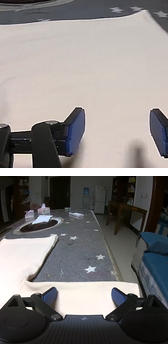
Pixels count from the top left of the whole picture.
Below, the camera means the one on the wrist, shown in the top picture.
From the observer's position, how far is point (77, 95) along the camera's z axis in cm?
24.5

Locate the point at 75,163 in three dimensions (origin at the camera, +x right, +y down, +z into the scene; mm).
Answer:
(-8, 67, 185)

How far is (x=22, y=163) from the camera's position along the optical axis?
0.572 feet

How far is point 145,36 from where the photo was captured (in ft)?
1.111

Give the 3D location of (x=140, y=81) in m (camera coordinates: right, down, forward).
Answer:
(0.066, -0.002, 0.266)

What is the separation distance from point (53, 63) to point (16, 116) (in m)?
0.092

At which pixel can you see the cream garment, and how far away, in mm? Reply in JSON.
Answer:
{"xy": [70, 63], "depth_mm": 284}

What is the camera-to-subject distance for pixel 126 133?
21.2cm

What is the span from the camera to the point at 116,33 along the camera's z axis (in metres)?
0.342

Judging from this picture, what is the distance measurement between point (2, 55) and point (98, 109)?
140 millimetres

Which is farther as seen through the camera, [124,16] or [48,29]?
[124,16]

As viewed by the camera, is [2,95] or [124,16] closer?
[2,95]

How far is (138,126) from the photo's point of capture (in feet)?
0.714

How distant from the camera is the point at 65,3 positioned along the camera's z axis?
428 mm

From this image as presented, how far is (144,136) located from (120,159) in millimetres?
36

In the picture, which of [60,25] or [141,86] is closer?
[141,86]

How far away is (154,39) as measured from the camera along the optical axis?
1.094 ft

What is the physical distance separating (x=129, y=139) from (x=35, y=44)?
179 mm
